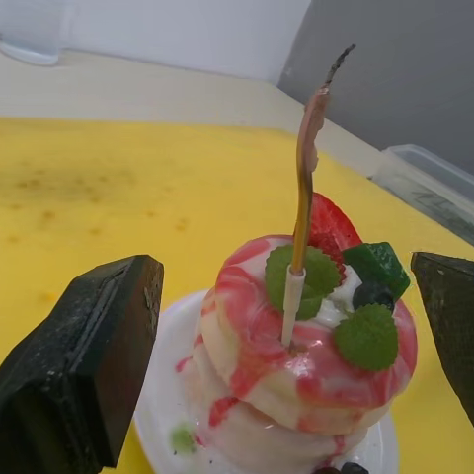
Which has less clearance from the photo's top edge, the green leaf or the strawberry at <329, 219>?
The strawberry.
Which is nearer to bumping into the top border of the picture: the green leaf or the strawberry at <329, 219>?
The strawberry.
If this image were projected onto a see-through screen, is the green leaf on the left or right for viewers on the projector's side?
Right.
Would the green leaf be cut away before the middle if you cropped the photo bit by bit from its right side?
Yes.
